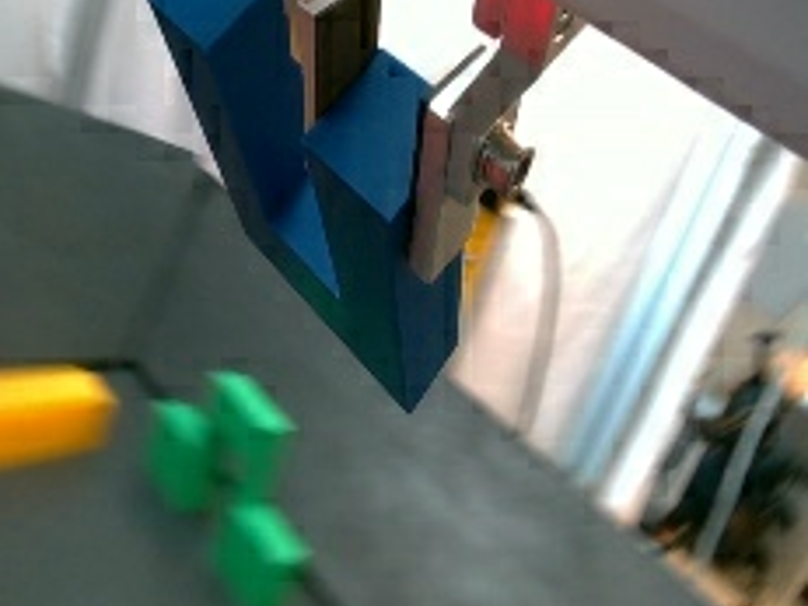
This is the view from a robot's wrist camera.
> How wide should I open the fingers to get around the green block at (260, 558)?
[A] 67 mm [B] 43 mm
[A]
